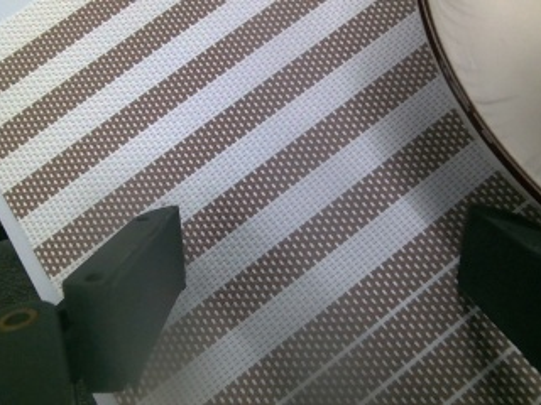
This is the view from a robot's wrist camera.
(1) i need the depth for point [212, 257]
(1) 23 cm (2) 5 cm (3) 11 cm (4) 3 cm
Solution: 3
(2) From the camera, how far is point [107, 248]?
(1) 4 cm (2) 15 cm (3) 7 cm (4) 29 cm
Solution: 3
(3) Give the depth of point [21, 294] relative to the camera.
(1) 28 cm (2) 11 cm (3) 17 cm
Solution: 1
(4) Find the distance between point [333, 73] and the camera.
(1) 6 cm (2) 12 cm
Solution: 2
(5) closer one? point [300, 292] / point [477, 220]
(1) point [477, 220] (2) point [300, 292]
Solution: 1
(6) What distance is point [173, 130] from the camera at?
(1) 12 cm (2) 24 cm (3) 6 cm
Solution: 1
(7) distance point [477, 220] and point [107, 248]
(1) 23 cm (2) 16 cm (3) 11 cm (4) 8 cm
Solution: 4
